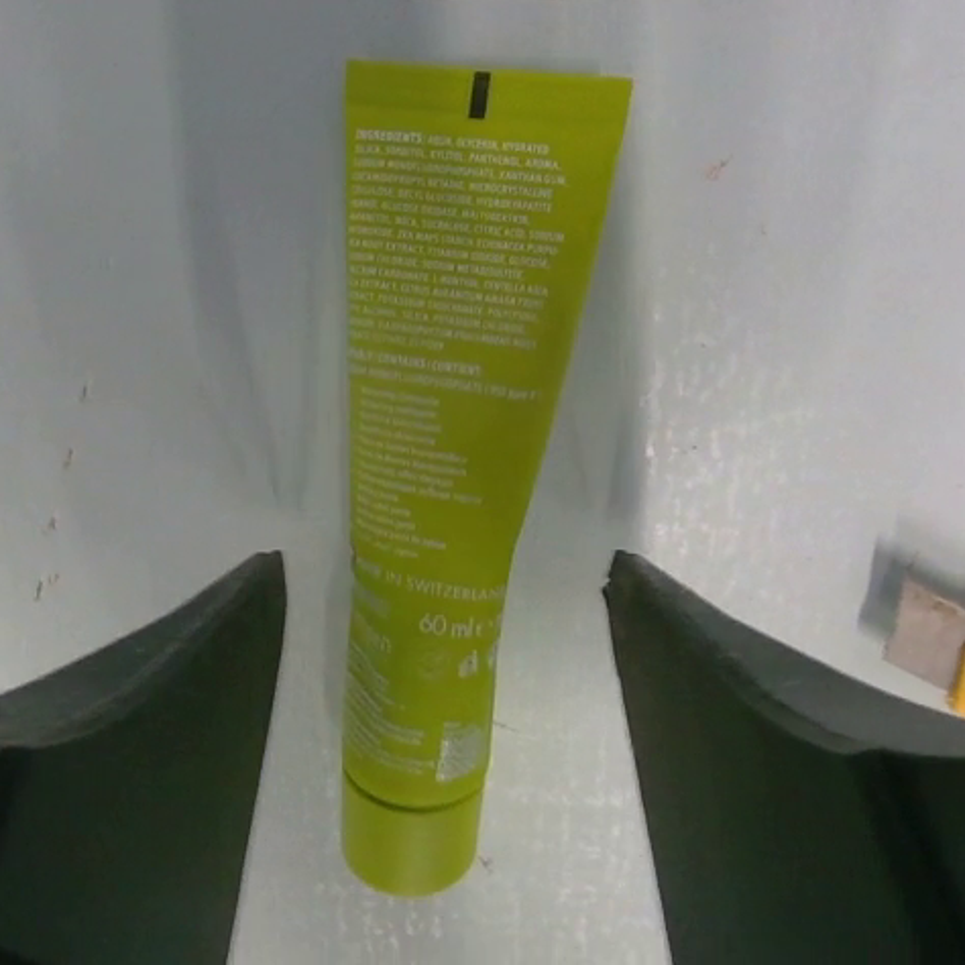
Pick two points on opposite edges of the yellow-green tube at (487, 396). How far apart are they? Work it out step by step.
True size ≈ 13.5 cm
Edge pixels: (485, 785), (489, 70)
Apparent size = √((489 - 485)² + (785 - 70)²) = 715 px
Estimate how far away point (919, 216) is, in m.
0.14
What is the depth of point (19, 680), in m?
0.18
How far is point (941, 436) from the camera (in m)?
0.15
